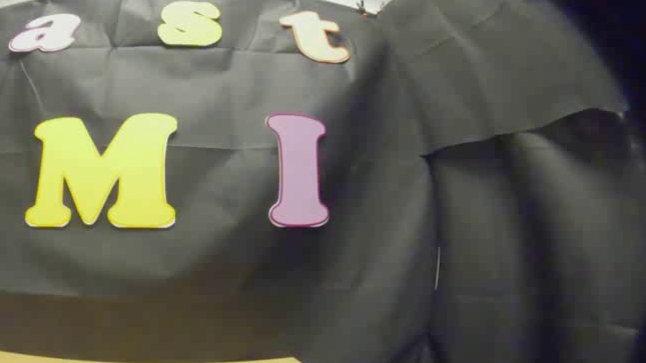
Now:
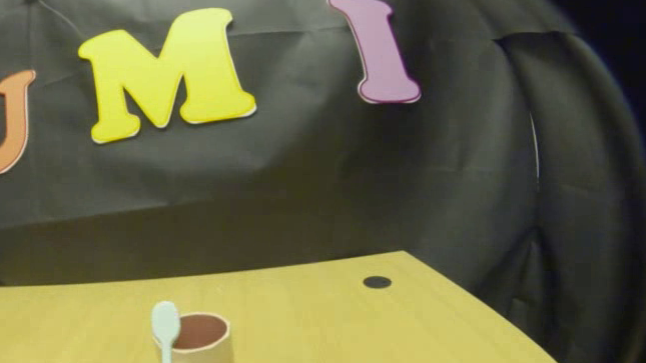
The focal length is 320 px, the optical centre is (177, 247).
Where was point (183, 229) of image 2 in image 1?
[89, 318]
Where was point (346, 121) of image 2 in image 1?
[253, 242]
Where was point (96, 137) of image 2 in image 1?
[29, 219]
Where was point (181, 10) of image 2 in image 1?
[136, 110]
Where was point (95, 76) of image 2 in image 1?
[42, 160]
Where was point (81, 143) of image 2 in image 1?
[15, 221]
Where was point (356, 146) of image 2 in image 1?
[258, 262]
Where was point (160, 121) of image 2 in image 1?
[88, 218]
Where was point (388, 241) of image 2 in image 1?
[279, 348]
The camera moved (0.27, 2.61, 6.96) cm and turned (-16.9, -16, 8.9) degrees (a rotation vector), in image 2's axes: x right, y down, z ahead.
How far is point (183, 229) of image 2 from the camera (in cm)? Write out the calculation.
Same point in image 1: (89, 318)
Lens distortion: too large to triangulate
Estimated depth ≈ 65.3 cm
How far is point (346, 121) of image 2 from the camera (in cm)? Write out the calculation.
Same point in image 1: (253, 242)
Lens distortion: too large to triangulate
Estimated depth ≈ 50.4 cm
